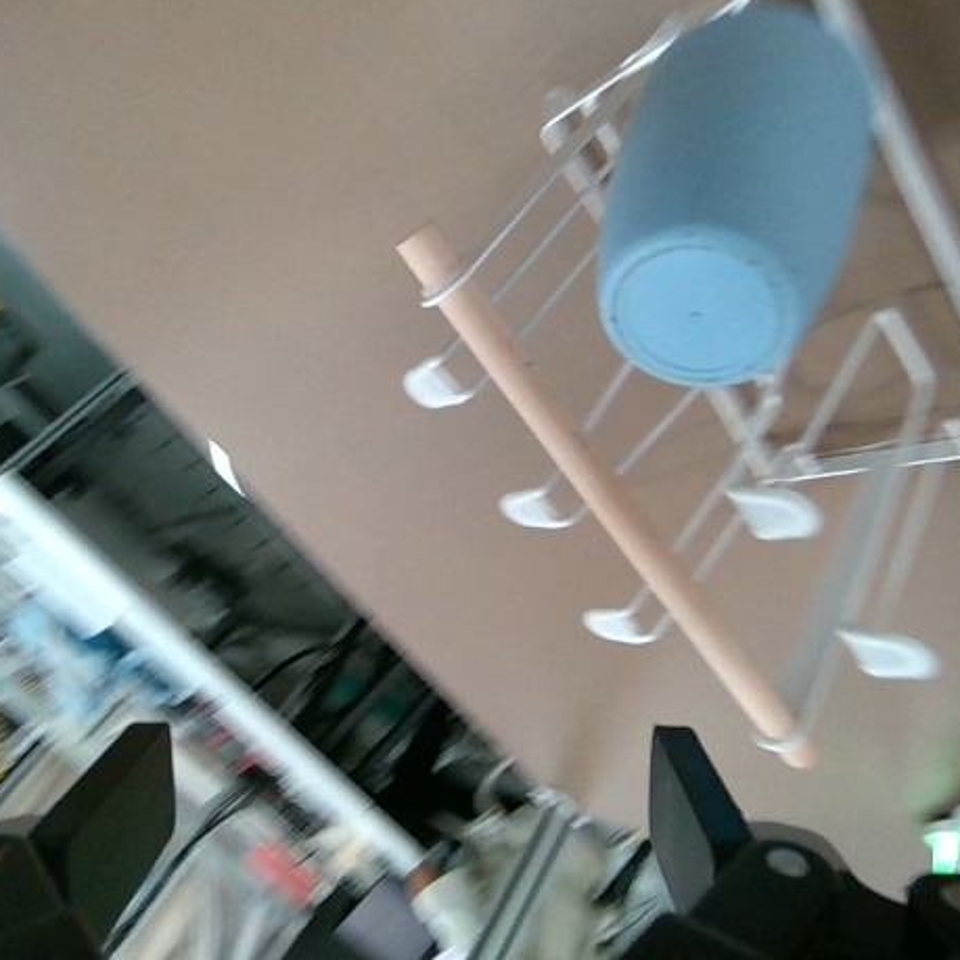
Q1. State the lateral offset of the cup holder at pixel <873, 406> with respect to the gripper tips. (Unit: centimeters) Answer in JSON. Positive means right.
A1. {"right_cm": 21.0}

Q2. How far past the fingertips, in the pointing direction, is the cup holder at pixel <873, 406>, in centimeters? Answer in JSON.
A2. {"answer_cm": 23.7}

